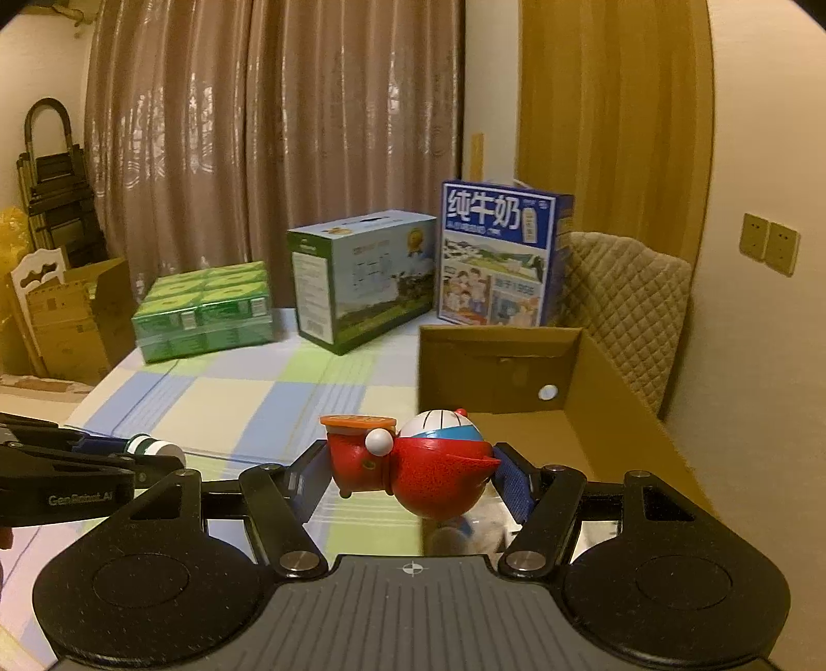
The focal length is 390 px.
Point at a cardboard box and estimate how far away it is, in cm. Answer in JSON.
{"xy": [362, 273], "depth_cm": 62.4}
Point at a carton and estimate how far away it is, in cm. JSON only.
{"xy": [193, 313], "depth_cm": 59.4}
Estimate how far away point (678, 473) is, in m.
0.249
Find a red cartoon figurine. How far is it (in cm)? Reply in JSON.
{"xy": [437, 464], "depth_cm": 12.0}
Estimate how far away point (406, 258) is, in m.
0.701
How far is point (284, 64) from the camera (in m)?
1.141
